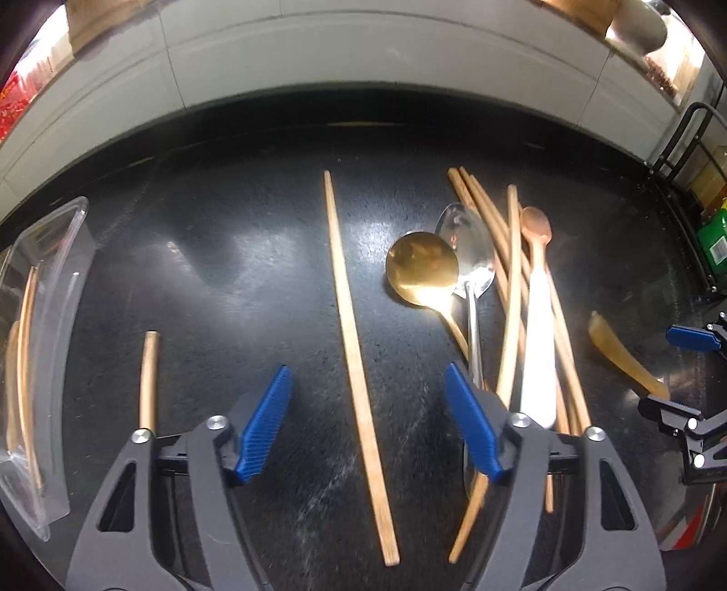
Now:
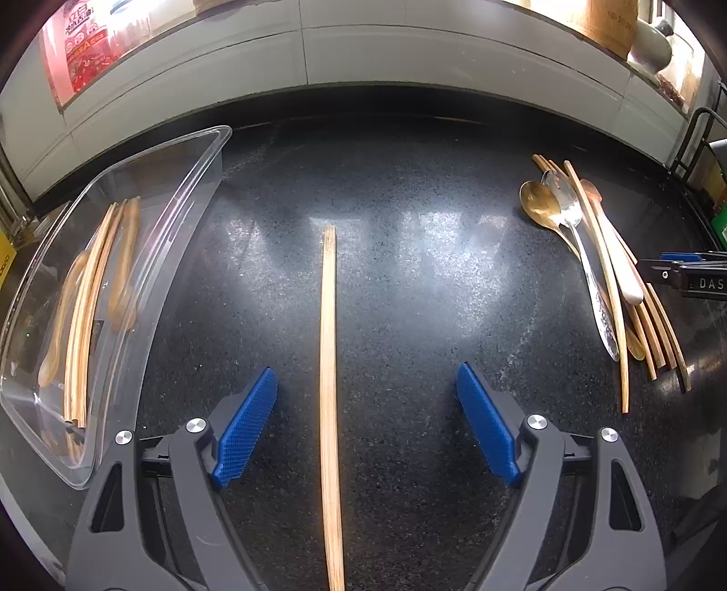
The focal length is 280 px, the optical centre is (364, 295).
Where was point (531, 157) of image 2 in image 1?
[449, 172]
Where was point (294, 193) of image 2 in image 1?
[139, 273]
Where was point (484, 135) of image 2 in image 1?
[388, 144]
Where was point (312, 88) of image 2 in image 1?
[188, 112]
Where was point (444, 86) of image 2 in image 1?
[341, 83]
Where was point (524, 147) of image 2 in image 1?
[445, 155]
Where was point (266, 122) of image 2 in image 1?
[152, 155]
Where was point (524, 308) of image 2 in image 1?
[345, 445]
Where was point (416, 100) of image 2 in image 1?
[304, 107]
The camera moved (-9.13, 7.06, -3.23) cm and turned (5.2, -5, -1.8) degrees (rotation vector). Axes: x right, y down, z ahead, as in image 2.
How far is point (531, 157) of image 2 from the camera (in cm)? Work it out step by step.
Same point in image 1: (449, 172)
Lens distortion: too large to triangulate
Estimated depth ≈ 23.8 cm
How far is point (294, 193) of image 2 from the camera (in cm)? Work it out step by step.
Same point in image 1: (139, 273)
Lens distortion: too large to triangulate
Estimated depth ≈ 19.6 cm
